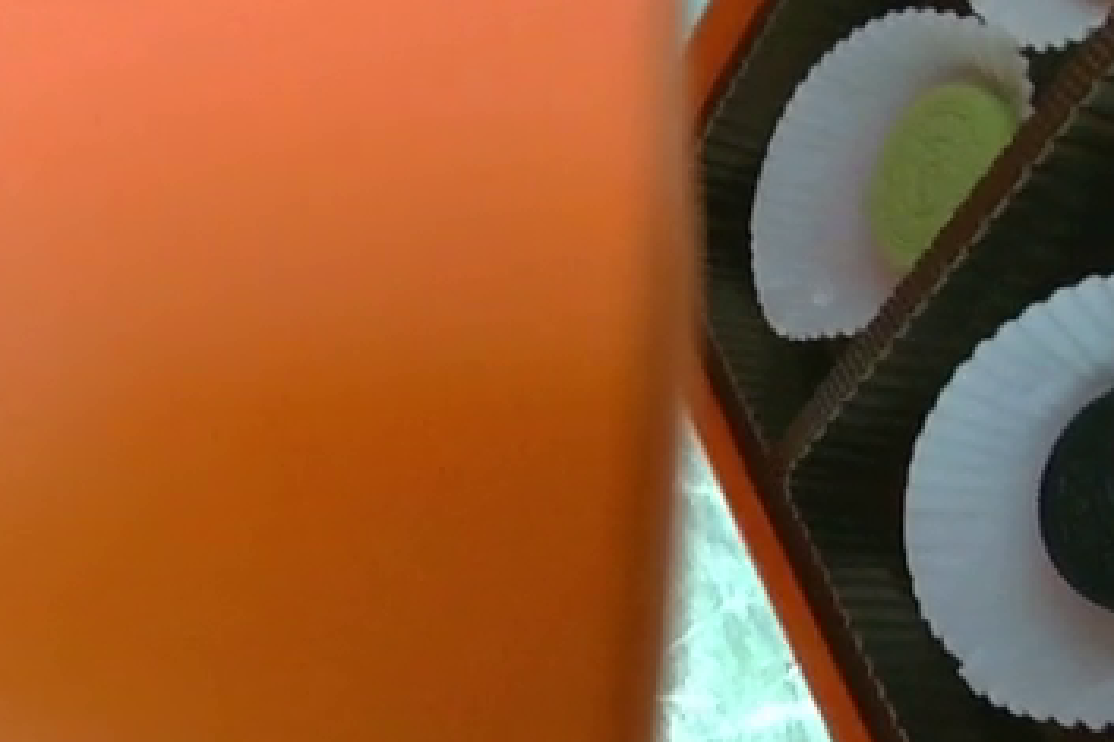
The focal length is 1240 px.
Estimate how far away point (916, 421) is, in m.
0.286
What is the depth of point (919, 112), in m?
0.301
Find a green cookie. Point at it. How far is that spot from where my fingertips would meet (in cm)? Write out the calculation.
Where the fingertips would meet: at (339, 665), depth: about 14.9 cm
Green cookie: at (951, 131), depth: about 29.3 cm
Ahead = object depth - fingertip depth = 29.3 - 14.9 = 14.4 cm
Right of the fingertips: about 14.0 cm
Down from the fingertips: about -10.9 cm
Distance = sqrt(ahead^2 + right^2 + down^2) = sqrt(14.4^2 + 14.0^2 + (-10.9)^2) = 22.9 cm
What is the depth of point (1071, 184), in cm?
24.3
